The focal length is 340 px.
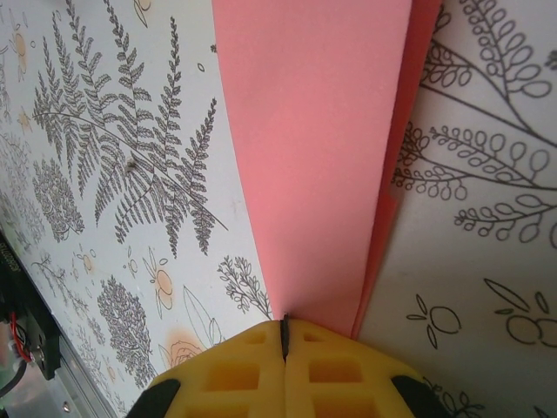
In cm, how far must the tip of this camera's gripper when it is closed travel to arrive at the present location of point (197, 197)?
5.1

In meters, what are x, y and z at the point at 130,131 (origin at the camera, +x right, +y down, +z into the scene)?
(-0.056, -0.029, 0.127)

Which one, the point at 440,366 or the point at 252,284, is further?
the point at 252,284

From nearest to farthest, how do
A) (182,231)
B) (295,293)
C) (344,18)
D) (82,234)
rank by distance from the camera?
(344,18) < (295,293) < (182,231) < (82,234)

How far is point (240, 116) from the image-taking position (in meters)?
0.084

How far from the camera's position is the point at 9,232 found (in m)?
0.306

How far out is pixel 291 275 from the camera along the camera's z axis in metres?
0.086

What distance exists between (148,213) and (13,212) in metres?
0.221

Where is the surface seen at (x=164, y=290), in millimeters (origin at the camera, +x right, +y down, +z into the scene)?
(-47, 33, 137)

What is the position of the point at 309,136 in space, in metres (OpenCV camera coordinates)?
(0.006, -0.015, 0.072)

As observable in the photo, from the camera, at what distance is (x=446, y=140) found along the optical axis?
0.059 meters

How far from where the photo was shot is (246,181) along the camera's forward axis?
8.9 cm

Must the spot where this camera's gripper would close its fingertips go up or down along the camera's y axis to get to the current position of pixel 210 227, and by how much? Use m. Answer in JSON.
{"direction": "up", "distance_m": 0.030}

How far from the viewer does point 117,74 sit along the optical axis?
12.4 cm

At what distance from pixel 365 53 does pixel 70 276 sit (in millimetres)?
227

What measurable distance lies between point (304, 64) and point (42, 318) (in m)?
0.308

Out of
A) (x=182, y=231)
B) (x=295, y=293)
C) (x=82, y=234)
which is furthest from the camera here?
(x=82, y=234)

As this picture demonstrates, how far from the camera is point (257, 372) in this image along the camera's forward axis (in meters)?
0.070

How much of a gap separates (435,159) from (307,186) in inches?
1.05

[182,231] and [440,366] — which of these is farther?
[182,231]

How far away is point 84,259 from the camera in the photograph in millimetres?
192

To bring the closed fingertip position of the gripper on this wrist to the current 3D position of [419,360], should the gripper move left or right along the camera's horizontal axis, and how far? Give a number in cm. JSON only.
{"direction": "right", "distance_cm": 2.8}

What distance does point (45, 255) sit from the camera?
0.796ft

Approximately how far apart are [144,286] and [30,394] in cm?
38.1

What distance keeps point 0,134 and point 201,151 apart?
236mm

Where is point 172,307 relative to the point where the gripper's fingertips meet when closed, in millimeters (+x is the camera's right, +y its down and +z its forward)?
(-45, 4, 44)

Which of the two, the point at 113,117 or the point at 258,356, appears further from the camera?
the point at 113,117
